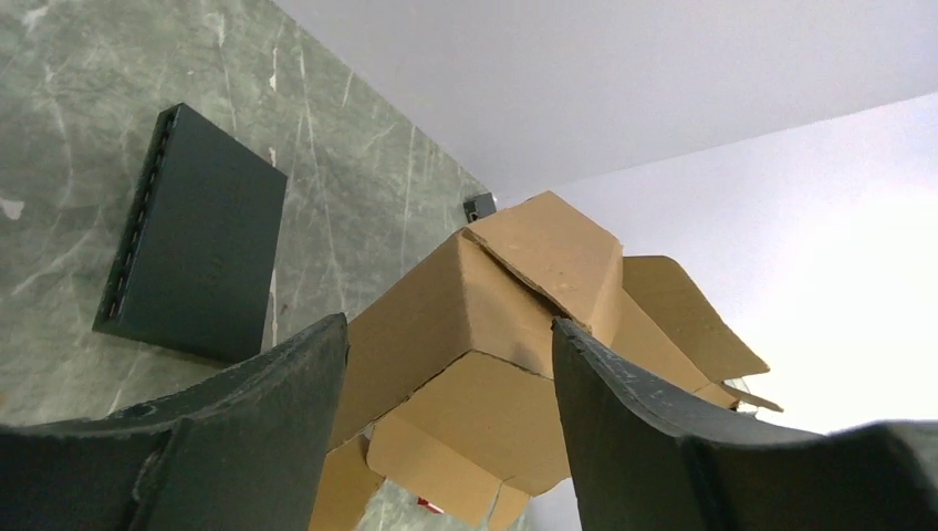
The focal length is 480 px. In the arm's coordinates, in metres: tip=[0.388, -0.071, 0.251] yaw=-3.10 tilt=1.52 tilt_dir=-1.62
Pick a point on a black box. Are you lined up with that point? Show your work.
Black box: pixel (184, 301)
Going straight down, the gripper lands at: (25, 410)
Offset right in the picture: about 0.041 m
Offset up in the picture: about 0.077 m
Picture right, in the arm's axes = (cos(yaw), sin(yaw)) = (cos(-3.10), sin(-3.10)) = (-0.999, -0.042)
Picture up, in the arm's axes = (-sin(yaw), cos(yaw)) = (0.042, -0.999)
Move = offset right * picture right + offset up * picture up = 0.041 * (-0.999, -0.042) + 0.077 * (0.042, -0.999) = (-0.038, -0.079) m
Target = tip + move = (0.388, -0.071) + (-0.038, -0.079) = (0.350, -0.150) m
Length of the move = sqrt((-0.038)^2 + (-0.079)^2) = 0.088 m
Lined up (within 0.02 m)? 0.088 >= 0.02, so no
